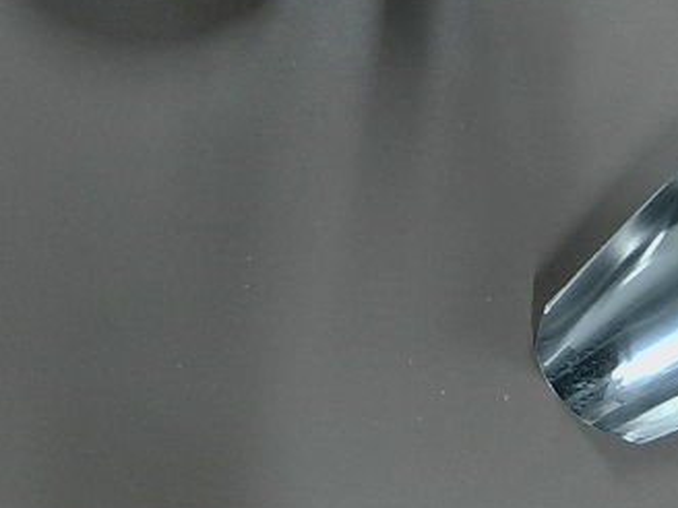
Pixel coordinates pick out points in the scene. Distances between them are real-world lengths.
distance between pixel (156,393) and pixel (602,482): 19 centimeters.
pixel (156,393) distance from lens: 41 centimeters.
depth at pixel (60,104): 42 centimeters.
